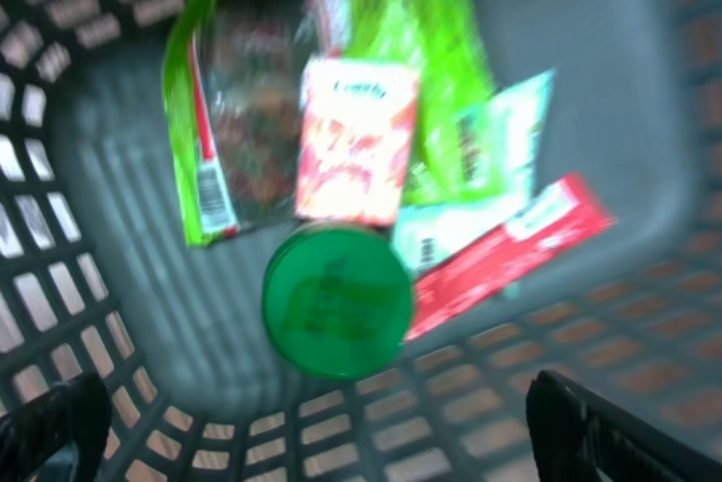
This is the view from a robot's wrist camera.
Distance from the claw tips to the pale green packet @ x=440, y=228 is estimated at 16.5 cm.
In the gripper's forward direction, the gap from the tips to the basket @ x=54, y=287 measures 10.4 cm.
I need to move sideways to line up with the basket, and the move is 12.6 cm to the left.
